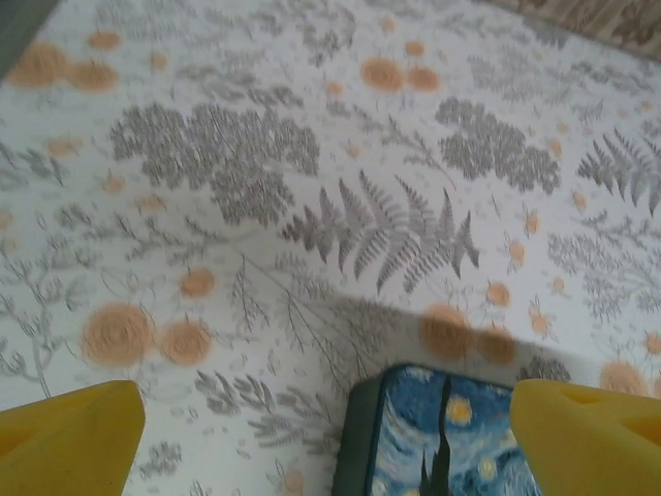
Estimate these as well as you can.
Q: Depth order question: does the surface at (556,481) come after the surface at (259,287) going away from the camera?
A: no
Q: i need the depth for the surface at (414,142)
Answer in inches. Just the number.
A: 13.8
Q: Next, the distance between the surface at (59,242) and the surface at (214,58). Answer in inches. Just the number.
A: 7.6
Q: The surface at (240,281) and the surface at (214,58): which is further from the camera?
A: surface at (214,58)
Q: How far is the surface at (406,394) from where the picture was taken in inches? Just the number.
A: 7.5
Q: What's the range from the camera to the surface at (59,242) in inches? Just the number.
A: 10.1
